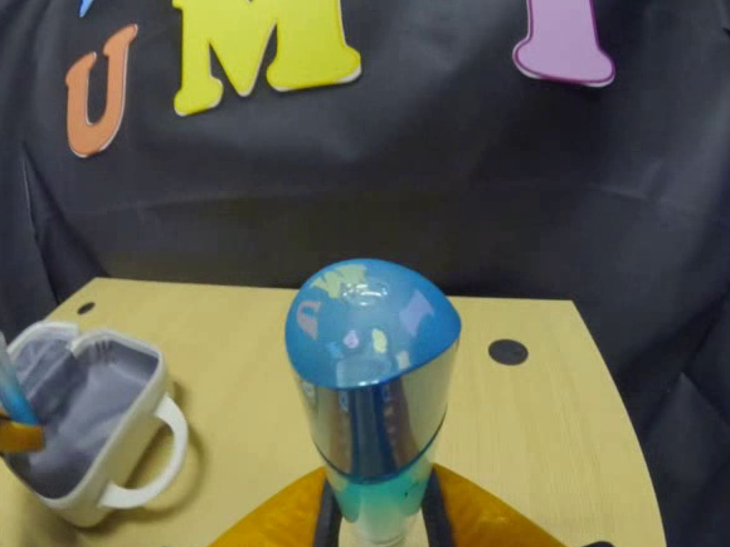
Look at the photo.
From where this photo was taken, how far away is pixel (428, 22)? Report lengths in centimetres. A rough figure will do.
44 centimetres
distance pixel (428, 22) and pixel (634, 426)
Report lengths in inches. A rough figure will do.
42 inches
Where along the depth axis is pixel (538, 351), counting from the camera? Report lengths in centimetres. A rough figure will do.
48 centimetres
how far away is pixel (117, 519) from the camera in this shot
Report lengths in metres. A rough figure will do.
0.26 metres
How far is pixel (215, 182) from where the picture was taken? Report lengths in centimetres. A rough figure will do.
65 centimetres
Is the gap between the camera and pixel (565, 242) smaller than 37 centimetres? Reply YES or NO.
NO
